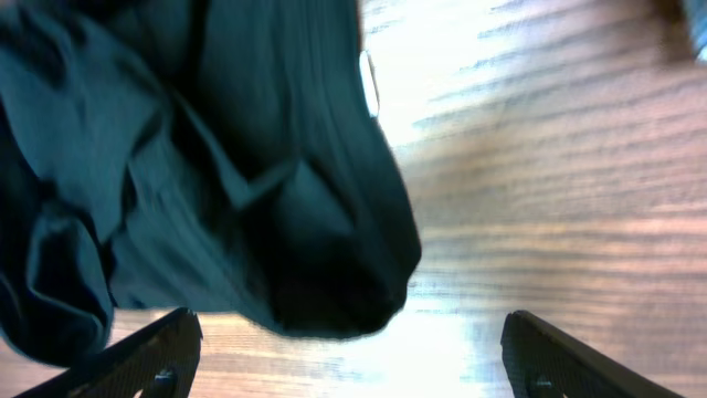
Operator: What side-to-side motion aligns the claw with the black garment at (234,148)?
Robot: Left 61 millimeters
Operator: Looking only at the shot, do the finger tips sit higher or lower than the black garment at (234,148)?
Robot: Lower
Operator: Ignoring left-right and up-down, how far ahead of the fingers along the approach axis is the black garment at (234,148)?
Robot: 107 millimeters
